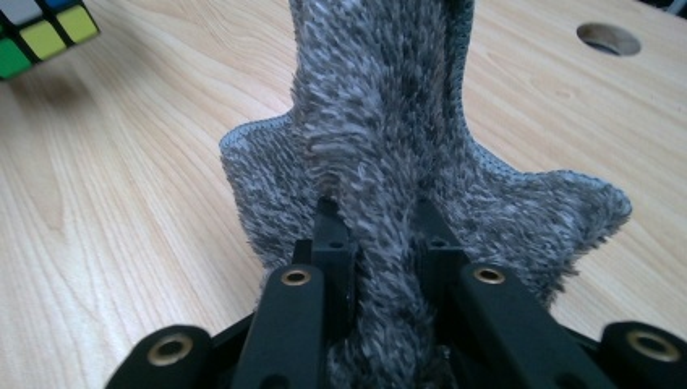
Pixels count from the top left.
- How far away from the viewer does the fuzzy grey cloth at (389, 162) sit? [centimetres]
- 8.5cm
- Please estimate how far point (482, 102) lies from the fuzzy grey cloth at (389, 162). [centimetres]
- 18.0cm
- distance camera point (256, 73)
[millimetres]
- 243mm
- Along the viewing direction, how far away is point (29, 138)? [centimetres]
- 20.2cm
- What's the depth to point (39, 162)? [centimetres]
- 19.2cm
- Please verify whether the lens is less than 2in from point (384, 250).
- No
